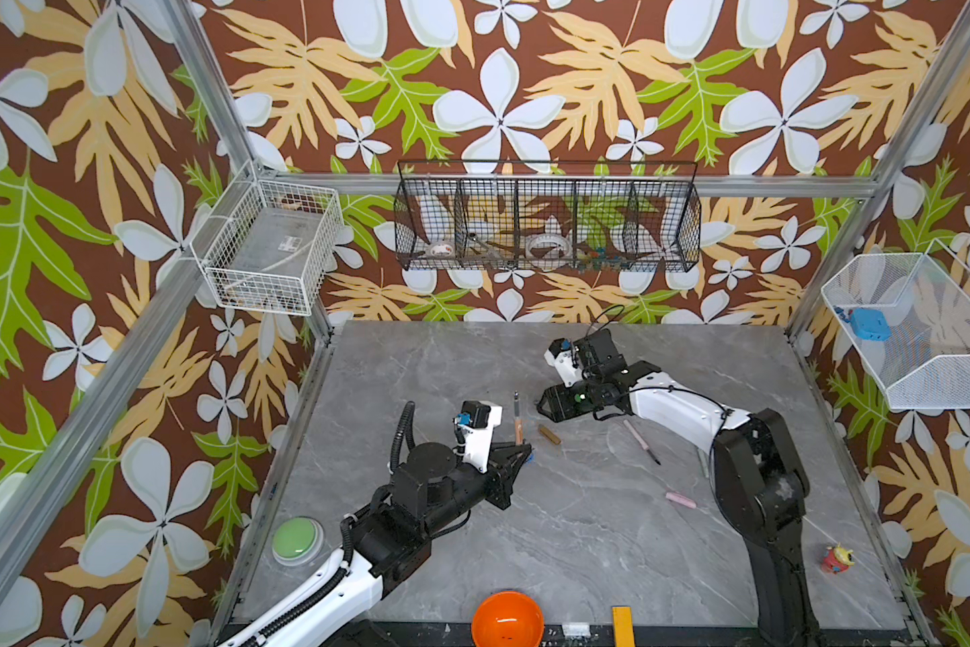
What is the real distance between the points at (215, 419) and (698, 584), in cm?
88.1
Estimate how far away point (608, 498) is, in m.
0.95
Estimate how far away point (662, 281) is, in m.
1.16
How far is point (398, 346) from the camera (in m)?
1.20
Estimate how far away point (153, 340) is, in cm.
67.3
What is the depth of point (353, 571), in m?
0.53
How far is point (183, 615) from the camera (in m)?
0.77
